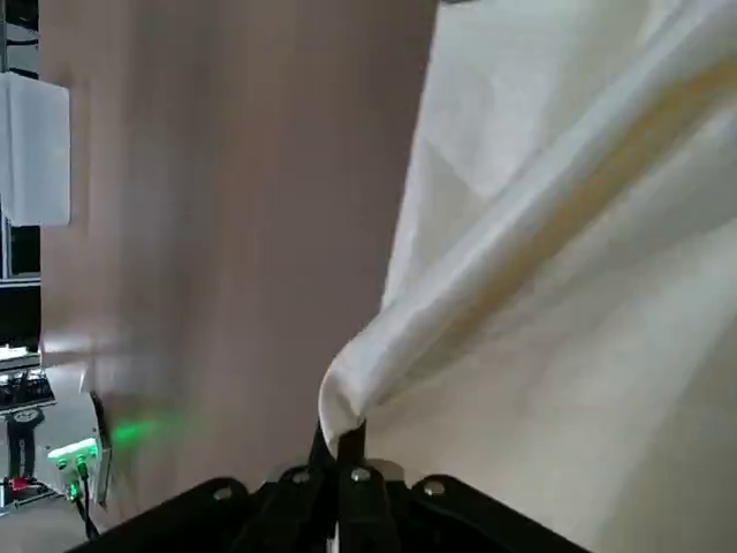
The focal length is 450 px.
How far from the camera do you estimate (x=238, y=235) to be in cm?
46.7

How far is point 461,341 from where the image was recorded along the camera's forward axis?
0.227m

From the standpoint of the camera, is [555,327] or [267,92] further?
[267,92]

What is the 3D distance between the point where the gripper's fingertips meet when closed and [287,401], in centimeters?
28.0

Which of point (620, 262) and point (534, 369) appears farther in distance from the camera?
point (534, 369)

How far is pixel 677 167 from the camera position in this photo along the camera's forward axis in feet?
0.603

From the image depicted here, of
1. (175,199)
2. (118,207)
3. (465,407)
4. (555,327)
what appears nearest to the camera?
(555,327)

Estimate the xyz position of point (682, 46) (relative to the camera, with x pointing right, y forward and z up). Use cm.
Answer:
(12.1, 17.2, 9.0)

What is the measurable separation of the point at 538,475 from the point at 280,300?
0.882ft

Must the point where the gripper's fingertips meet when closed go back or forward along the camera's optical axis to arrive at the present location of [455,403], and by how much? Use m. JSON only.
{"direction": "forward", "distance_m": 0.087}

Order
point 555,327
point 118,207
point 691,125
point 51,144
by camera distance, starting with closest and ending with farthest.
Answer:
point 691,125, point 555,327, point 118,207, point 51,144

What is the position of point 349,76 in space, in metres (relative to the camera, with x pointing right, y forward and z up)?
(-0.016, 0.338, 0.153)

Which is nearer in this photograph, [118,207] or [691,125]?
[691,125]

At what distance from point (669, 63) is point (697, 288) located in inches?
3.59

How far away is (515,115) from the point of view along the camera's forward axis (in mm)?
242

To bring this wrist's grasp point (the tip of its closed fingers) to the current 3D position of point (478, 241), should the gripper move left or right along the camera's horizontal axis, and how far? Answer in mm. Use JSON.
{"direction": "right", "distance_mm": 55}

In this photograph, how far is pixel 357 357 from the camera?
160mm

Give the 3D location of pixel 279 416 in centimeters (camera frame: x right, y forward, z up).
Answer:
(-8.8, 43.1, -13.3)

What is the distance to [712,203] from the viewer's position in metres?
0.179

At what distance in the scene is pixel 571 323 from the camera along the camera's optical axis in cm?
21.4

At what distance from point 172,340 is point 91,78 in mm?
567

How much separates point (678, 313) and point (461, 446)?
12.6cm

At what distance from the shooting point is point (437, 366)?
23.3 centimetres

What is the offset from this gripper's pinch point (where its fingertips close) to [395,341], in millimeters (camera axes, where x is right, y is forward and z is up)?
(18, 7, 32)

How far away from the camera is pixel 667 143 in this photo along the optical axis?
18.5cm

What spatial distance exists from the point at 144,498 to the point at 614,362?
79.8cm

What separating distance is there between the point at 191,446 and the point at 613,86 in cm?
60.4
